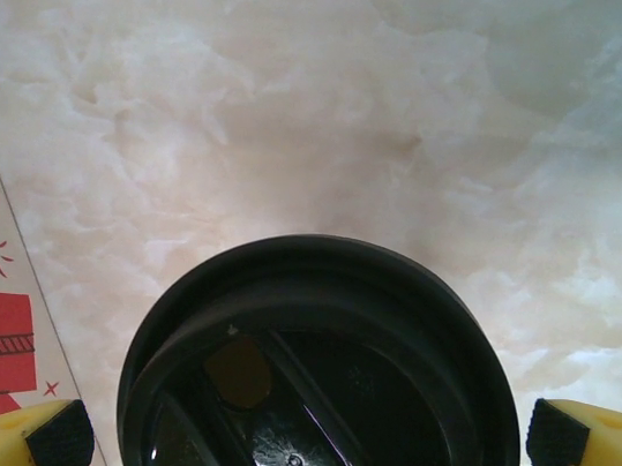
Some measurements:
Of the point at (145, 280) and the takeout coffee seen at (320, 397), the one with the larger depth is the point at (145, 280).
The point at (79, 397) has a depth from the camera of 23.1 cm.
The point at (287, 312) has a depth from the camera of 7.9 cm.
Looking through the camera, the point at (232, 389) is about 8.9 cm away.
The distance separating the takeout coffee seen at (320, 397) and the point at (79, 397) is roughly 19.9 cm.
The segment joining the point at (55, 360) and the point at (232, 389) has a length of 18.1 cm.
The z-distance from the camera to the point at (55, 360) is 22.5 cm.
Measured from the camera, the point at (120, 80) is 21.7 cm away.
